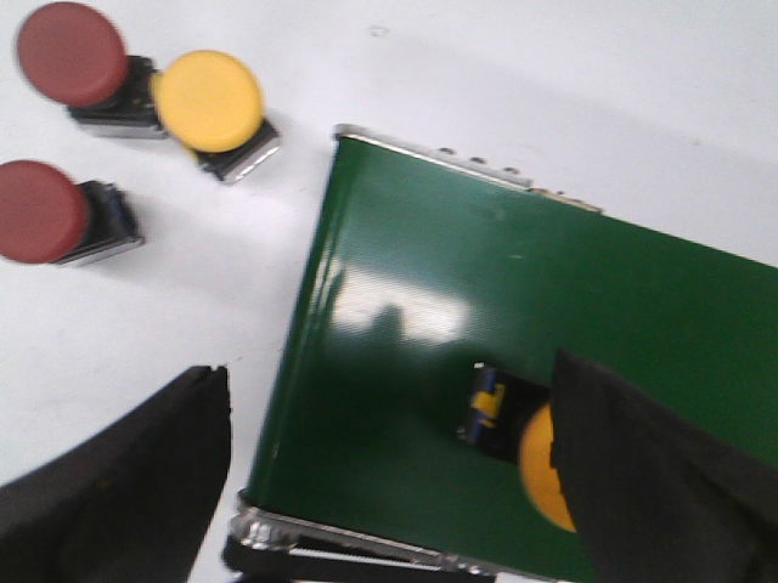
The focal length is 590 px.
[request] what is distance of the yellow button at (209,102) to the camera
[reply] 8.8 inches
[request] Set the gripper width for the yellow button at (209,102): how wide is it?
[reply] 1.5 inches
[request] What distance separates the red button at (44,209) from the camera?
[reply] 8.4 inches
